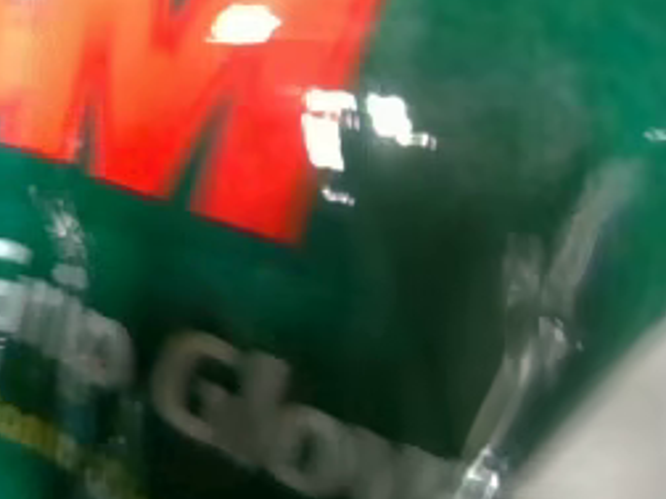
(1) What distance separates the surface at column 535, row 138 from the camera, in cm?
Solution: 12.5 cm
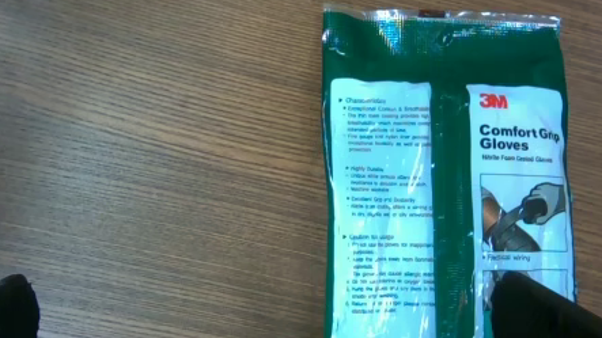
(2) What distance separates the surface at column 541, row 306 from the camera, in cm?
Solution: 8.4 cm
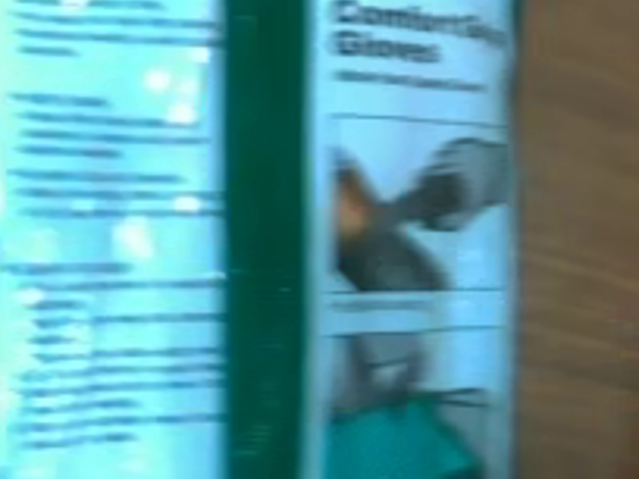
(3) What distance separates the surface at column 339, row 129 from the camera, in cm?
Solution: 22.6 cm
